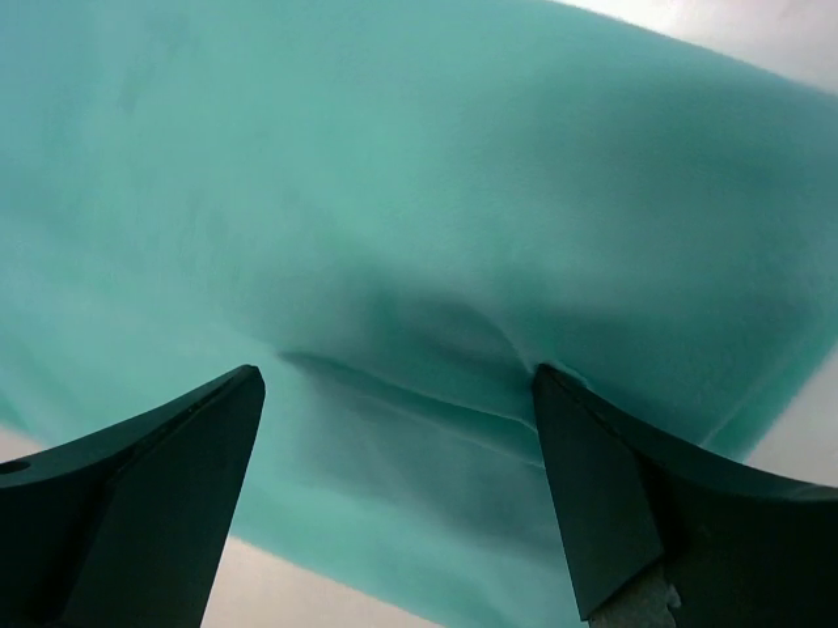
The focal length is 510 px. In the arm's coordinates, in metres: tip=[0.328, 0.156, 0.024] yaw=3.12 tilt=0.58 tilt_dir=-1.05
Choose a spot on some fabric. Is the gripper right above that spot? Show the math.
Fabric: at (394, 203)
Where the gripper would land: (412, 359)
Offset right in the picture: about -0.006 m
Offset up in the picture: about 0.049 m
Picture right, in the arm's axes = (cos(yaw), sin(yaw)) = (cos(3.12), sin(3.12)) = (-1.000, 0.022)
Picture up, in the arm's axes = (-sin(yaw), cos(yaw)) = (-0.022, -1.000)
Move = offset right * picture right + offset up * picture up = -0.006 * (-1.000, 0.022) + 0.049 * (-0.022, -1.000) = (0.005, -0.049) m
Goal = tip + move = (0.328, 0.156) + (0.005, -0.049) = (0.333, 0.107) m
Length of the move = sqrt(0.005^2 + (-0.049)^2) = 0.049 m
Lined up (within 0.02 m)? 0.049 >= 0.02, so no
